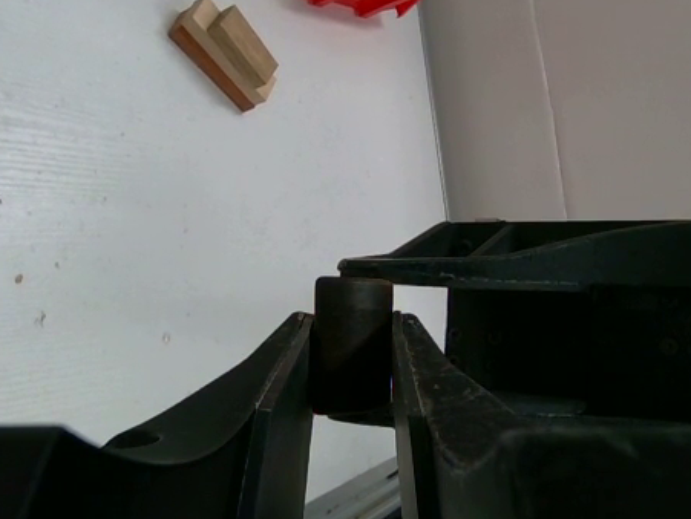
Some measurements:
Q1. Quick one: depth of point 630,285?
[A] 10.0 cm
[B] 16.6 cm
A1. B

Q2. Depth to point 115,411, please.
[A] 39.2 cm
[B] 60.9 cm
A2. A

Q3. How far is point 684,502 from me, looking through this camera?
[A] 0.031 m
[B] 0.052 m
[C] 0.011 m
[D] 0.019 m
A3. A

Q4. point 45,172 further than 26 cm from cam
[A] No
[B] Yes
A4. B

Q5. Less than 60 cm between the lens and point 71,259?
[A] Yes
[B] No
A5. A

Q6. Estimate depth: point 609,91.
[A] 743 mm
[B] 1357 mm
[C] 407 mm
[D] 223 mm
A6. A

